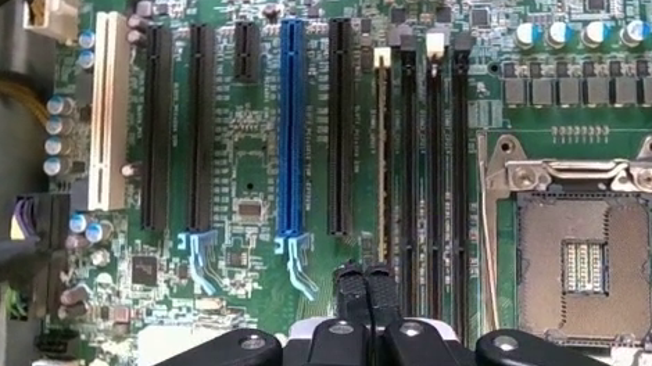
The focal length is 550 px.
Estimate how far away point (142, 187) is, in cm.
23.3
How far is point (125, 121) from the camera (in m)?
0.243
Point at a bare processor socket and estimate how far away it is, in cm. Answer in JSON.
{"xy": [587, 264], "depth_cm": 21.0}
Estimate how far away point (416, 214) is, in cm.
22.0
